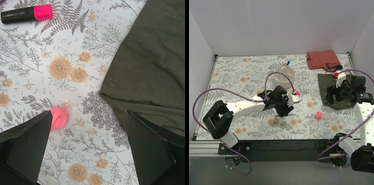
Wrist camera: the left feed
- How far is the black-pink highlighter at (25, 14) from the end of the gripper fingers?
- About 262 mm
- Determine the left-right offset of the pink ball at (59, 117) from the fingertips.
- Left 55 mm
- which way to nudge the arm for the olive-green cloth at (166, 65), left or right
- Right
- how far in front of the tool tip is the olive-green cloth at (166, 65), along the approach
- About 133 mm
